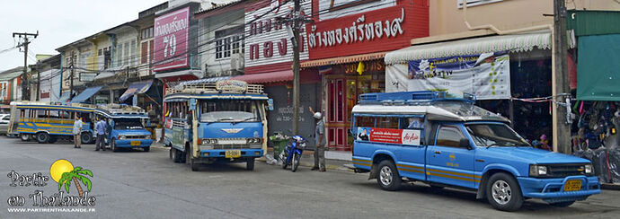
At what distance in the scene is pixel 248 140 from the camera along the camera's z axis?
1623 cm

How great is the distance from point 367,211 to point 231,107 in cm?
801

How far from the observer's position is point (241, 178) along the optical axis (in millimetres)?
14648

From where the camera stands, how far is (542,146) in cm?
1512

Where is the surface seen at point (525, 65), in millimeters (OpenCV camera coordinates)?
(6129, -1267, 15570)

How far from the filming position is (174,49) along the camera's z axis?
1253 inches

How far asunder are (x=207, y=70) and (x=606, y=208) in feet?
78.0

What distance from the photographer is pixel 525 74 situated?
51.3ft

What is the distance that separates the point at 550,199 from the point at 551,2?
7.89m

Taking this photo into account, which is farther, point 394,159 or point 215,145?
point 215,145

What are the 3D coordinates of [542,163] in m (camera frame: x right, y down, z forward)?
(3.97, 0.93, 9.34)

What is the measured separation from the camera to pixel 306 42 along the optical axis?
22.8 meters

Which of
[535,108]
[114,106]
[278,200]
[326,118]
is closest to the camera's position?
[278,200]

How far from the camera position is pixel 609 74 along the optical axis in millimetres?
12844

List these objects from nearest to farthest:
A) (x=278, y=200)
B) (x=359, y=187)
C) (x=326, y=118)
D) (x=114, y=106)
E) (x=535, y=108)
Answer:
1. (x=278, y=200)
2. (x=359, y=187)
3. (x=535, y=108)
4. (x=326, y=118)
5. (x=114, y=106)

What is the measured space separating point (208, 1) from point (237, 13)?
5149 mm

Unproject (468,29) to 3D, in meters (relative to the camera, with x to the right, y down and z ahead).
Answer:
(4.93, -2.50, 16.98)

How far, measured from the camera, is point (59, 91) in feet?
170

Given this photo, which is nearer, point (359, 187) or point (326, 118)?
point (359, 187)

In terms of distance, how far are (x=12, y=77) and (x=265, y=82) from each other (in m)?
63.4

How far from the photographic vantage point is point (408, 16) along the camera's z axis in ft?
59.2

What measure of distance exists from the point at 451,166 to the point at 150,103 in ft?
99.4
